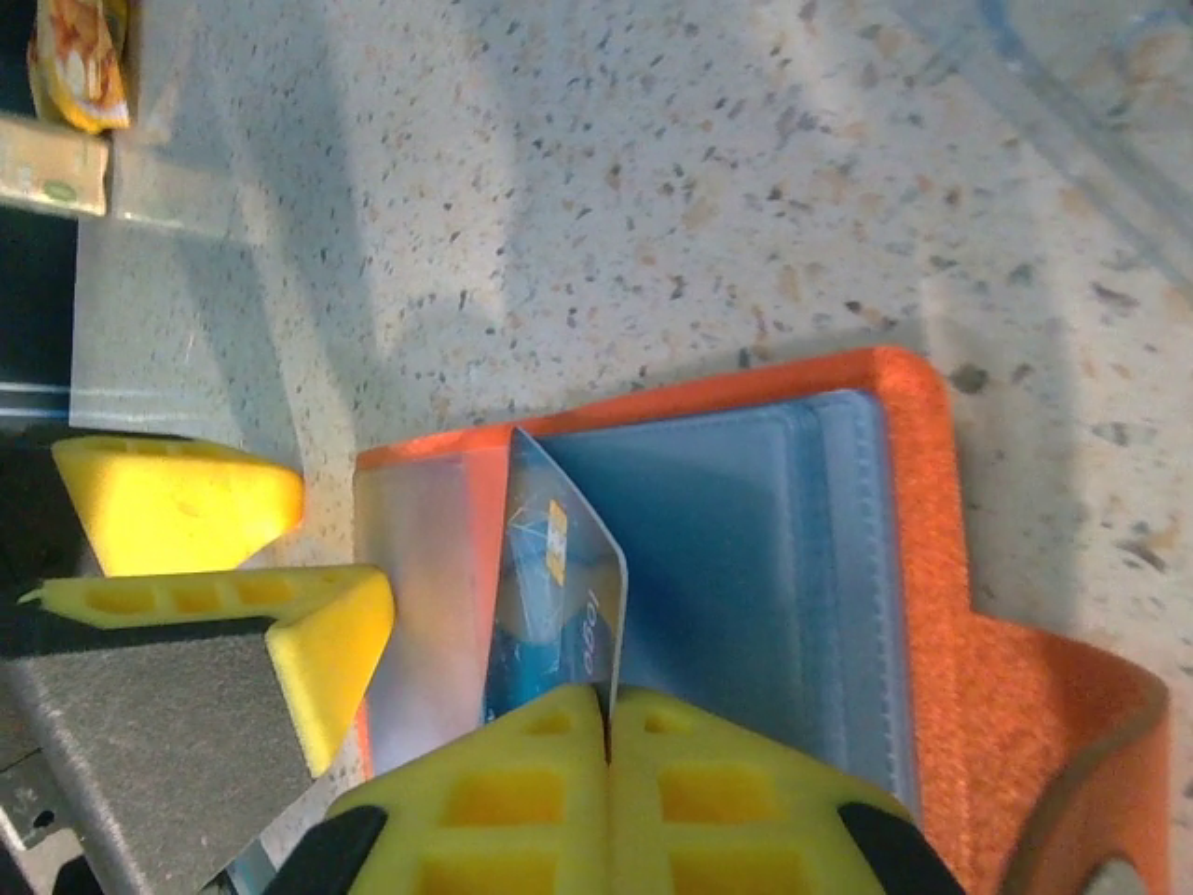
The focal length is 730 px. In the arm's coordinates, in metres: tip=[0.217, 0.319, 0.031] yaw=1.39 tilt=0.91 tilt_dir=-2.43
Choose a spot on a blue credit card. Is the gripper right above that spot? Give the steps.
Blue credit card: at (556, 571)
Where the gripper would land: (687, 701)
Gap right in the image ≈ -0.020 m
Gap up in the image ≈ 0.018 m
Image right, in the arm's axes = (cos(yaw), sin(yaw)) = (cos(1.39), sin(1.39)) = (0.180, 0.984)
Image up, in the arm's axes = (-sin(yaw), cos(yaw)) = (-0.984, 0.180)
Move = gap right × image right + gap up × image up = -0.020 × (0.180, 0.984) + 0.018 × (-0.984, 0.180) = (-0.021, -0.016) m
Goal = tip + move = (0.217, 0.319) + (-0.021, -0.016) = (0.196, 0.303) m
Length of the move = √((-0.021)² + (-0.016)²) = 0.026 m
Lined up (within 0.02 m)? 0.026 ≥ 0.02, so no
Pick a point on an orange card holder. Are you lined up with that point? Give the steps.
Orange card holder: at (934, 560)
Where the gripper would land: (687, 701)
Gap right in the image ≈ 0.034 m
Gap up in the image ≈ 0.021 m
Image right, in the arm's axes = (cos(yaw), sin(yaw)) = (cos(1.39), sin(1.39)) = (0.180, 0.984)
Image up, in the arm's axes = (-sin(yaw), cos(yaw)) = (-0.984, 0.180)
Move = gap right × image right + gap up × image up = 0.034 × (0.180, 0.984) + 0.021 × (-0.984, 0.180) = (-0.015, 0.037) m
Goal = tip + move = (0.217, 0.319) + (-0.015, 0.037) = (0.202, 0.356) m
Length of the move = √((-0.015)² + 0.037²) = 0.040 m
Lined up (within 0.02 m)? 0.040 ≥ 0.02, so no
